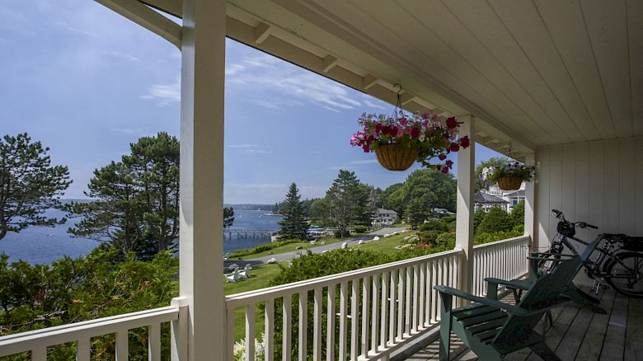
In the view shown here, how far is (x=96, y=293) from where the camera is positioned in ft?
5.45

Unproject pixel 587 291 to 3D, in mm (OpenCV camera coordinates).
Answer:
(3740, 1560, 4820)

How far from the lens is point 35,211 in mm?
1381

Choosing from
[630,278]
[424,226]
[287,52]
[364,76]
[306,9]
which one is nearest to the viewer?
[306,9]

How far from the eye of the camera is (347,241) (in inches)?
154

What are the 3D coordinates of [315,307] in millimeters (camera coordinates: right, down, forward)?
(-36, 735, 1990)

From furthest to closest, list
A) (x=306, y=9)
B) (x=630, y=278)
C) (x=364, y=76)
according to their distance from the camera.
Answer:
(x=630, y=278) → (x=364, y=76) → (x=306, y=9)

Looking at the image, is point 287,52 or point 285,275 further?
point 285,275

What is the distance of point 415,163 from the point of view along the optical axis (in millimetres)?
2348

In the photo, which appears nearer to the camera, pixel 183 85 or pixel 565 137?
pixel 183 85

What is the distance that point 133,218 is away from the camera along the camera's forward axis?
1.82 m

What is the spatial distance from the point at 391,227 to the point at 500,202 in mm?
3446

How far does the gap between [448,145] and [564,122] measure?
268 cm

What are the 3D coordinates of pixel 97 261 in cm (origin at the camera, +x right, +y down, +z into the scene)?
(-110, 40, 169)

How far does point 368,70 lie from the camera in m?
2.32

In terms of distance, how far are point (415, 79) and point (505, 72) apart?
687 mm

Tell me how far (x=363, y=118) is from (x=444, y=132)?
553 millimetres

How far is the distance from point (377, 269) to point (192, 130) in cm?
167

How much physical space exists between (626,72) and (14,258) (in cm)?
380

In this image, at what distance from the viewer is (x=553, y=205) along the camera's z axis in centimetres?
556

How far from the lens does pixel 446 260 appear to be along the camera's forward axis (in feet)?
10.6

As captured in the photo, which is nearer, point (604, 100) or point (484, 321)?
point (484, 321)

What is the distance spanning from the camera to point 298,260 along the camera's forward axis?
311 cm
